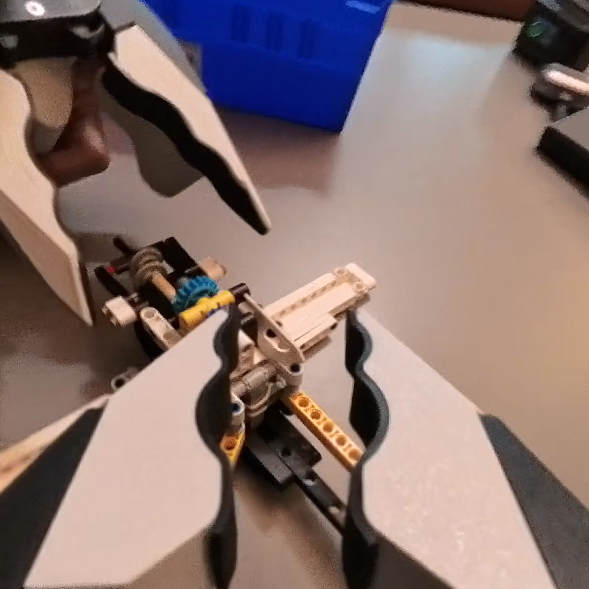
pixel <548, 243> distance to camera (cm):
37
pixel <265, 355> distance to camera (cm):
20
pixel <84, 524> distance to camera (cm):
7
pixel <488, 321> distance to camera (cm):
31
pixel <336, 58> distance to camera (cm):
36
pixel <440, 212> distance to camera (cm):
37
